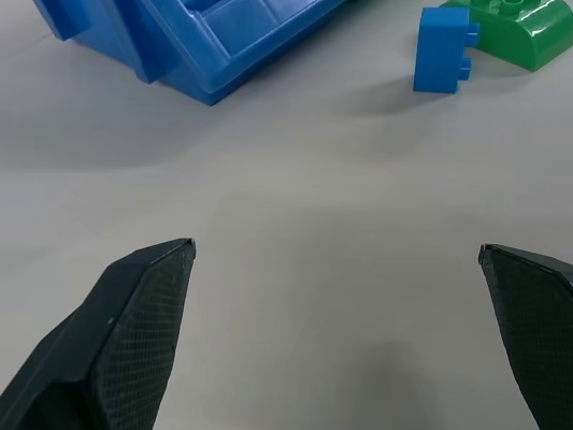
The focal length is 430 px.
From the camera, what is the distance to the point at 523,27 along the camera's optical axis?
186mm

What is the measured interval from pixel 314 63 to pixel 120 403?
197mm

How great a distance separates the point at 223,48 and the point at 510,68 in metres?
0.134

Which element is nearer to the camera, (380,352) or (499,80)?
(380,352)

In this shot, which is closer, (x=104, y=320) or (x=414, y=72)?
(x=104, y=320)

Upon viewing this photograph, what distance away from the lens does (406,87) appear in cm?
19.9

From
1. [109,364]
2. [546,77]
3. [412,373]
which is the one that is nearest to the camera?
[109,364]

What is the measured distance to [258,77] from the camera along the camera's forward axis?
22.4cm

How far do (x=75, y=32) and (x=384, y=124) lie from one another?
208 millimetres

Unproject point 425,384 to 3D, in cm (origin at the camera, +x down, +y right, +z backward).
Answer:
(4.2, 3.4, -10.2)

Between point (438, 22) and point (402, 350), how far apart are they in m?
0.136

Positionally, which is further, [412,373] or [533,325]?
[412,373]

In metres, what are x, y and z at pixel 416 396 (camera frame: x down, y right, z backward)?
(0.045, 0.032, -0.101)

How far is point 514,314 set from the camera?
0.271 feet

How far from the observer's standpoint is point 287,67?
0.226m

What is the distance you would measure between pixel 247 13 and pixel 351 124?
0.217 ft

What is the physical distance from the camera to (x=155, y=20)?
0.196 metres

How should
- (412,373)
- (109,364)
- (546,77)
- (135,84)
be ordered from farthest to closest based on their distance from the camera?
(135,84), (546,77), (412,373), (109,364)

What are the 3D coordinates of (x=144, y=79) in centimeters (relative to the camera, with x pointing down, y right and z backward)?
(-6.8, -7.1, -21.9)

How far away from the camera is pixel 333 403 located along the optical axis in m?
0.103

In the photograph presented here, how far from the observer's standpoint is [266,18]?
191 mm

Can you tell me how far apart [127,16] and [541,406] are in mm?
214

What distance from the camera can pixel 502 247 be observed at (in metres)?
0.092
